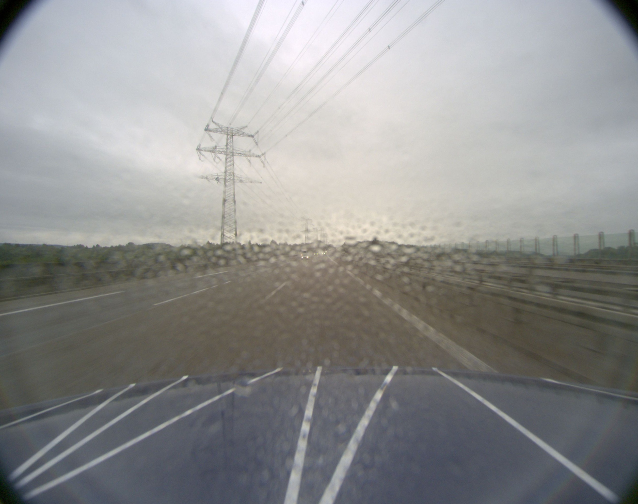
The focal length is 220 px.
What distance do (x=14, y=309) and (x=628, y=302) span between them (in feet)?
56.2

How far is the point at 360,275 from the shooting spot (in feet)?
50.2

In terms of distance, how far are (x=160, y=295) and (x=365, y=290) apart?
30.0 feet

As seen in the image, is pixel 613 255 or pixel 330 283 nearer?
pixel 330 283

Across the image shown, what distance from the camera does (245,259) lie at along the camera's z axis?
4123 cm

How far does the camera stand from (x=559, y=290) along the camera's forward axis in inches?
219

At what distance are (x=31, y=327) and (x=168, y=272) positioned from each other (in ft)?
59.4

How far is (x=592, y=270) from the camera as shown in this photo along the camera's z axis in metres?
20.9

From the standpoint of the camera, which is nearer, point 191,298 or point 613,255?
point 191,298

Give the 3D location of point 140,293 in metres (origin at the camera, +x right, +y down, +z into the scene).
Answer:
(-8.63, 1.87, 10.76)

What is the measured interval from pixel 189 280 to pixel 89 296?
549 centimetres

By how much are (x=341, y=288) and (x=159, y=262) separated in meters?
19.4

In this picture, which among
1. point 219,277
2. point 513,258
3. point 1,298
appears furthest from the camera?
point 513,258

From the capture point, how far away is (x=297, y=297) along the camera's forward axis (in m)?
8.52

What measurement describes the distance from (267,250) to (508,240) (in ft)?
182

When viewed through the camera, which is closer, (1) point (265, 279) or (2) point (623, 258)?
(1) point (265, 279)

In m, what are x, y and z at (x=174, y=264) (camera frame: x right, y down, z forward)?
(-15.15, 1.00, 23.23)

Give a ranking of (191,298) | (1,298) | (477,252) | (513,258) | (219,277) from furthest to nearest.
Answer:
(477,252)
(513,258)
(219,277)
(1,298)
(191,298)

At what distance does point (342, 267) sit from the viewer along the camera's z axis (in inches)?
946

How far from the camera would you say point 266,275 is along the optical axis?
17449 millimetres

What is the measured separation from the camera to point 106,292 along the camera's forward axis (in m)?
11.2

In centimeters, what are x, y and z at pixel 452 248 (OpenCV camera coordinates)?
(2611, -115, 4417)

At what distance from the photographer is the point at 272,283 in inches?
511
